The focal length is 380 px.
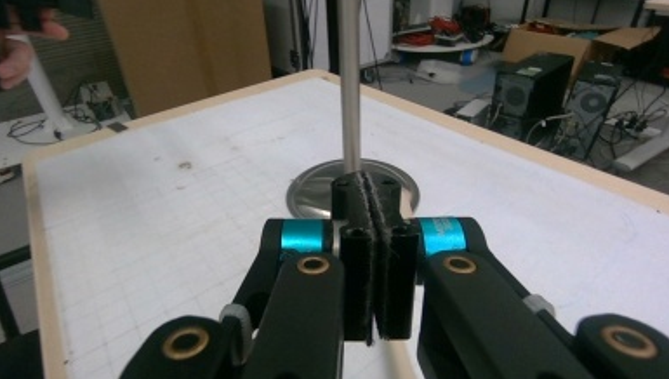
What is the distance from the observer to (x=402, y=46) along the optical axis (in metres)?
2.870

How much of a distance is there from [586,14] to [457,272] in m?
3.588

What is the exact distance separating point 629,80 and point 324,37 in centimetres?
200.9

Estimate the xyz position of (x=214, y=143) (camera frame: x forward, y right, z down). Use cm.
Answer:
(55.2, -17.7, -6.8)

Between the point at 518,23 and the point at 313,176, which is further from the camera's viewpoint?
the point at 518,23

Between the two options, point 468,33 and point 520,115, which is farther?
point 468,33

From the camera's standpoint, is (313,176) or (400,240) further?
(313,176)

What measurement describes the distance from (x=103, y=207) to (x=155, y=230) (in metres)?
0.092

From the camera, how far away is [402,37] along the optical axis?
2.931 m

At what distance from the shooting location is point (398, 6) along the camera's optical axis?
3.042 metres

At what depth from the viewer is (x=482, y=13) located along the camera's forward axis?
309.4cm

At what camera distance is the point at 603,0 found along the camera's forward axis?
8.955 feet

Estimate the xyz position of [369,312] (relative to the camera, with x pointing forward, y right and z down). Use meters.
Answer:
(0.075, 0.007, 0.024)

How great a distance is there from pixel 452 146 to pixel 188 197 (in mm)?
343

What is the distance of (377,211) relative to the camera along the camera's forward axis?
83 mm

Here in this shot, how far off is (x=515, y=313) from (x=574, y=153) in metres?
1.906

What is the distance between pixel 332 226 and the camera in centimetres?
8.3

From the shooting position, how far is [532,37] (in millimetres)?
2389

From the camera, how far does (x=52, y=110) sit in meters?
1.964

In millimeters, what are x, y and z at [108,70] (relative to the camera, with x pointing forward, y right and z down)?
(2255, -1383, -728)

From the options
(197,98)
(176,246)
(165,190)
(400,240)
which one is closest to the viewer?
(400,240)

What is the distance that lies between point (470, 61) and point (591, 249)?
2.868m

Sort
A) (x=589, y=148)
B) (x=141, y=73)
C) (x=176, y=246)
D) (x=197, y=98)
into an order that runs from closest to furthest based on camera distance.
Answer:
(x=176, y=246) → (x=589, y=148) → (x=141, y=73) → (x=197, y=98)
